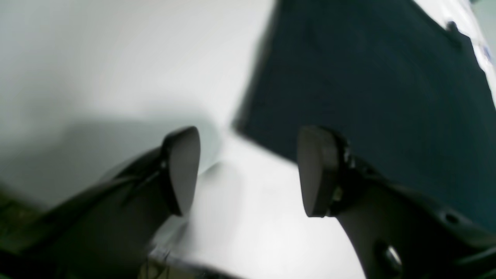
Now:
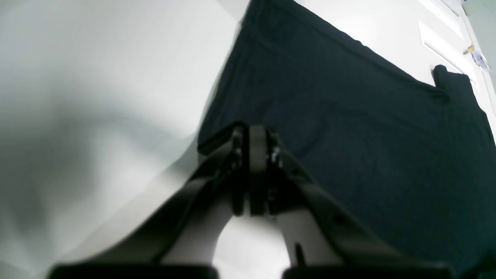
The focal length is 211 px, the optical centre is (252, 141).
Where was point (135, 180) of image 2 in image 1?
[199, 36]
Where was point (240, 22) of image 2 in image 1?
out of view
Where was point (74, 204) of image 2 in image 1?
[130, 39]
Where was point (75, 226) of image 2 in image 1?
[131, 62]
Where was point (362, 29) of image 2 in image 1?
out of view
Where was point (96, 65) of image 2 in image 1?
out of view
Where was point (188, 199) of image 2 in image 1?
on the gripper
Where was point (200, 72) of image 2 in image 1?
out of view
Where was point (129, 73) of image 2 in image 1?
out of view
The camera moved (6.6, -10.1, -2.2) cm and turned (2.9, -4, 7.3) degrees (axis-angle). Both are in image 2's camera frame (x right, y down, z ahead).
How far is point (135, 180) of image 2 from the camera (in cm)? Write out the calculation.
In image 1: (199, 36)
Lens distortion: small
Corrected for the turn = (199, 36) rotated by (-2.9, 4, -7.3) degrees = (204, 57)
Parallax in y = 57 - 180 = -123 px
Pixels from centre = 57 - 141 = -84 px
Depth = (focal length * move down - pixels from centre * move ahead) / parallax = (211 * (-10.1) - (-84) * (-2.2)) / (-123) = (-2131.1 - 184.8) / (-123) = -2315.9 / (-123) = 18.8 cm
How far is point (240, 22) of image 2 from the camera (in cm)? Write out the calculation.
In image 1: out of view, so can't triangulate
Depth ≈ 30.7 cm
